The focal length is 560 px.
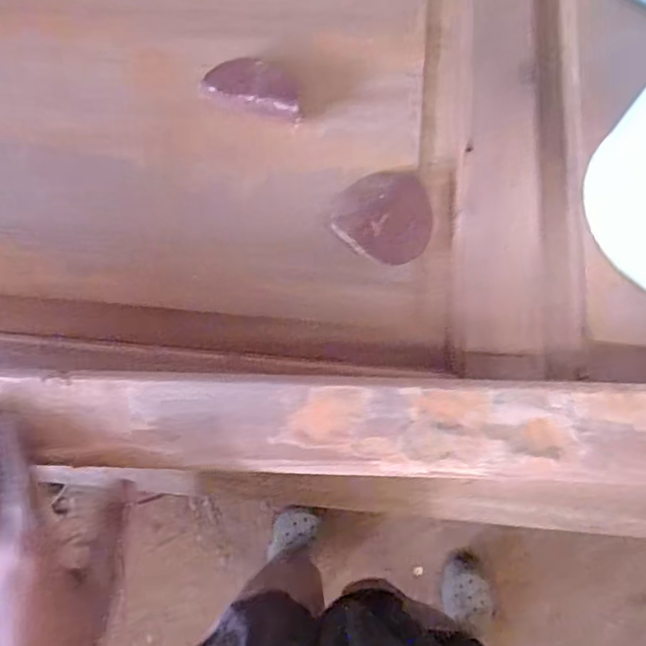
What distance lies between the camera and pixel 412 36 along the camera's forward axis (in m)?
0.496

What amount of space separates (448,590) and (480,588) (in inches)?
4.17

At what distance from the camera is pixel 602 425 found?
0.335 metres

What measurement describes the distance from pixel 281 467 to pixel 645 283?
0.969 ft

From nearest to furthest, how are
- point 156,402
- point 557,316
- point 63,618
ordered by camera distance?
point 63,618
point 156,402
point 557,316

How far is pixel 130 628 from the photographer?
1314 millimetres

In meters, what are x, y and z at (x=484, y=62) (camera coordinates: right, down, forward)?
(0.139, -0.223, 0.482)

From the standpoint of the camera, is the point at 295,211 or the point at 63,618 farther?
the point at 295,211

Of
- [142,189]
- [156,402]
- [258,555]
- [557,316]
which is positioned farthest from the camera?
[258,555]

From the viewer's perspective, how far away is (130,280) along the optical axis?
1.442 feet

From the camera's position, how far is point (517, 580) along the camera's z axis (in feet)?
4.232

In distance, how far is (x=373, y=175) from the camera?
0.452 m

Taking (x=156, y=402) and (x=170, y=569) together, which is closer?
(x=156, y=402)

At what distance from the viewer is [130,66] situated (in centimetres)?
50.3

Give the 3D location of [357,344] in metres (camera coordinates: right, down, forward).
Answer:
(0.026, 0.016, 0.421)

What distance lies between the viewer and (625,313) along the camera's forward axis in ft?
1.373

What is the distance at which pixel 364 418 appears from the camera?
33.7 cm

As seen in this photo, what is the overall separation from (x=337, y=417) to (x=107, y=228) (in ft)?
0.834

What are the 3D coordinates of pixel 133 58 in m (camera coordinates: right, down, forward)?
(-0.171, -0.238, 0.507)

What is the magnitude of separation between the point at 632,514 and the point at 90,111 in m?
0.515

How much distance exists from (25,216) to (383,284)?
0.294 meters

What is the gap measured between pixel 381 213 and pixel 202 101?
0.594ft
